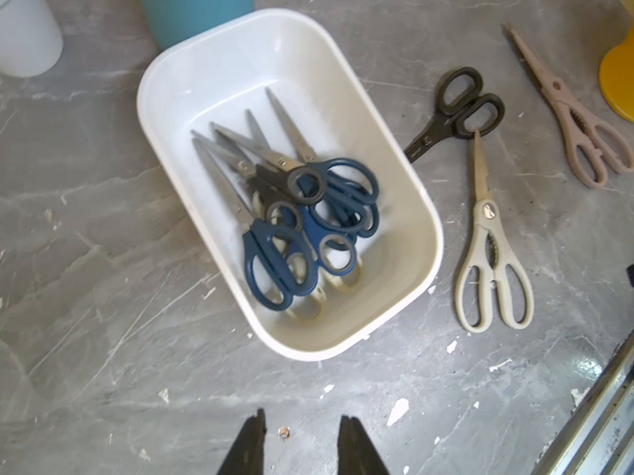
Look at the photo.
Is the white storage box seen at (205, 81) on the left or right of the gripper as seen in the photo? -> left
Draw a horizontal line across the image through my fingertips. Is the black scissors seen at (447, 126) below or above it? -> Above
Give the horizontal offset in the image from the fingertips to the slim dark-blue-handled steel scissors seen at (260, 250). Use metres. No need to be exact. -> 0.03 to the left
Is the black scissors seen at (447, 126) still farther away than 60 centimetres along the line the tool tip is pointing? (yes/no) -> No
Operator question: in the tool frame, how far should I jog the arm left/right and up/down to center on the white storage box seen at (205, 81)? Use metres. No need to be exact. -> 0.08 to the left / 0.10 up
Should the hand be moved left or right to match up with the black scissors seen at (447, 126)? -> right
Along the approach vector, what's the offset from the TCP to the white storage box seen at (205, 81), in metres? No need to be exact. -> 0.24
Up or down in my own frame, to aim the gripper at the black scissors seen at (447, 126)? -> up
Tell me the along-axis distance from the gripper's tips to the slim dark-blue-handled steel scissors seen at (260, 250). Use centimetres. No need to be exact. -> 17
